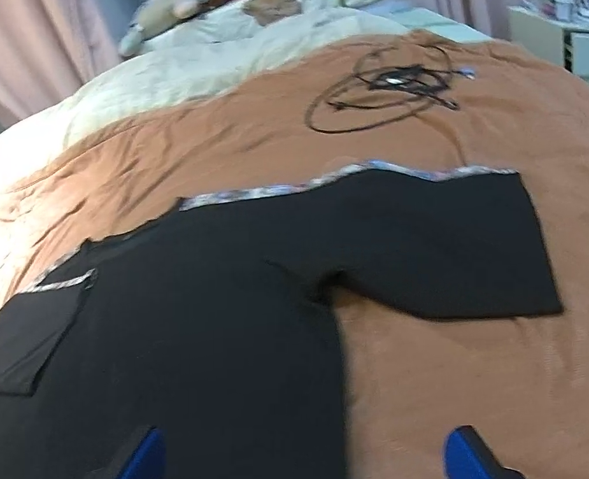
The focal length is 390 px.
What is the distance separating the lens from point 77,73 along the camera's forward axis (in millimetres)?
1335

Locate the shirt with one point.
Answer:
[196,353]

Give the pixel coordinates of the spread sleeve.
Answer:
(463, 250)

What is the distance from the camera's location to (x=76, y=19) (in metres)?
1.186

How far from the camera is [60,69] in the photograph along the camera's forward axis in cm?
131.2

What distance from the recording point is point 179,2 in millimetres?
1308
